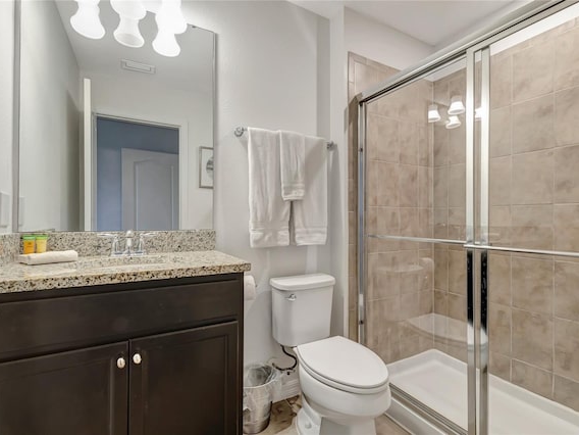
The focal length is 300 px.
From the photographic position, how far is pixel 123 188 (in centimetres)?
150

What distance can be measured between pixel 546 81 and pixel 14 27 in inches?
96.8

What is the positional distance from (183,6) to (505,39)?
5.28 feet

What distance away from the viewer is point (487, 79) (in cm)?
139

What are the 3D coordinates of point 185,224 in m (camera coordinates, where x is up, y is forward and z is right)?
(-0.04, 1.63, -0.56)

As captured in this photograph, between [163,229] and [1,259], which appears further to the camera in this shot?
[163,229]

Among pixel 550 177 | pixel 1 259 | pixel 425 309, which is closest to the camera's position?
pixel 1 259

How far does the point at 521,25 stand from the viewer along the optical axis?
118 cm

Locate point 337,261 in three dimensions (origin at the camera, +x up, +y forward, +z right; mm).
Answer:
(-292, 1959, 321)

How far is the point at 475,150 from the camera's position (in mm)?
1406

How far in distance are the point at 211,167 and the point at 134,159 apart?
383mm

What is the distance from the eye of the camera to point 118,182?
4.90ft

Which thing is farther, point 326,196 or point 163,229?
point 326,196

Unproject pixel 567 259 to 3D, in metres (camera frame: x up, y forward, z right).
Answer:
(-0.21, 1.46, 1.39)

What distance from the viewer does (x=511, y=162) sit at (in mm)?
1452

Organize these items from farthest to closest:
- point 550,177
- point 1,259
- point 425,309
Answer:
point 425,309
point 550,177
point 1,259

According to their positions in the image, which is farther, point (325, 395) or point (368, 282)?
point (368, 282)

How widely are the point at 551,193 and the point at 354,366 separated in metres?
1.26

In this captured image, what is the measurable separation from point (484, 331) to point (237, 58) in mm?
1941

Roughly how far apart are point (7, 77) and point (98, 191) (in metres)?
0.53

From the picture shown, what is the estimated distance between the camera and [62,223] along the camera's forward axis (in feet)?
4.54

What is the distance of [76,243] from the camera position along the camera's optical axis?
4.57 ft

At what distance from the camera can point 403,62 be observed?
7.24 ft
